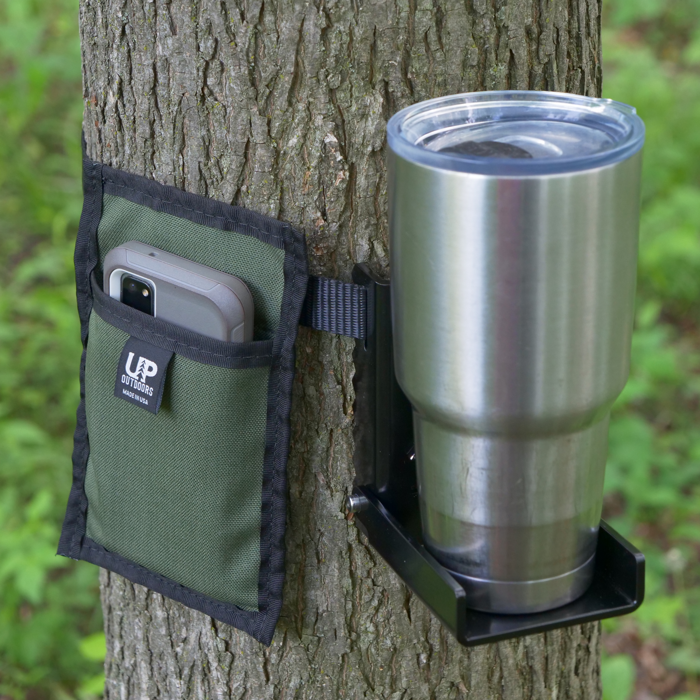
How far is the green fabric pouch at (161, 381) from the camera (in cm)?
133.4
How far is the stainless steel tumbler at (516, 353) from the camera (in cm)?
122.7
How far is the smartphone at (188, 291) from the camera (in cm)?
131.2
